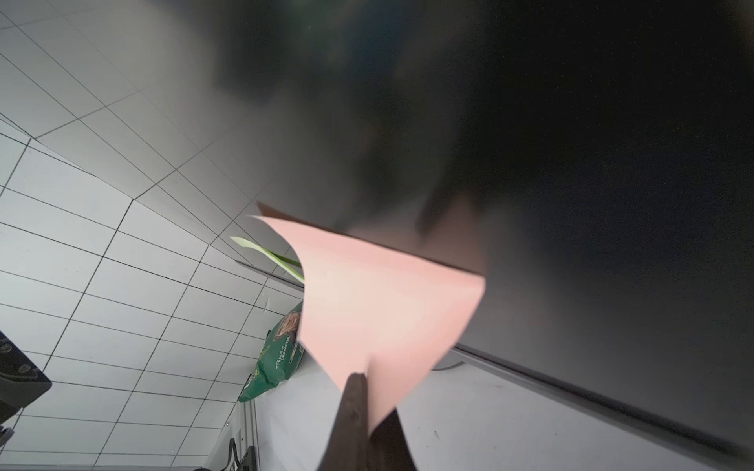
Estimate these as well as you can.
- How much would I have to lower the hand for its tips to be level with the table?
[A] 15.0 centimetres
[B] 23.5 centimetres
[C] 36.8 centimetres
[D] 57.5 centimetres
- [B]
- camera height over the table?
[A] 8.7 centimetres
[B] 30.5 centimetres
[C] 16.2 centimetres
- [B]
